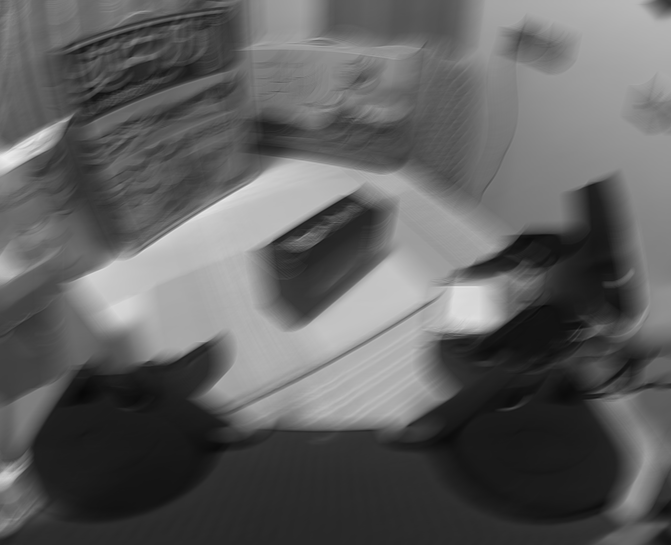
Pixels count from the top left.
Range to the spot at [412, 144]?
72.3 cm
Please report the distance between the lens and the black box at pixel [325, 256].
26.3 cm
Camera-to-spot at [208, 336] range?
28.6 cm
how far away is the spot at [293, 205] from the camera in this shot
43.4 cm
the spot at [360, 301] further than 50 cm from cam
nope
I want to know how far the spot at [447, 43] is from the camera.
65.6 cm
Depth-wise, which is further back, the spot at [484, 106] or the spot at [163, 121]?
the spot at [484, 106]
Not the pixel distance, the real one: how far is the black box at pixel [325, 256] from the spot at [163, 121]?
25.2 cm
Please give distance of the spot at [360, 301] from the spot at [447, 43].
78.4 cm
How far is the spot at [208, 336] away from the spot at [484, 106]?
92.3 cm
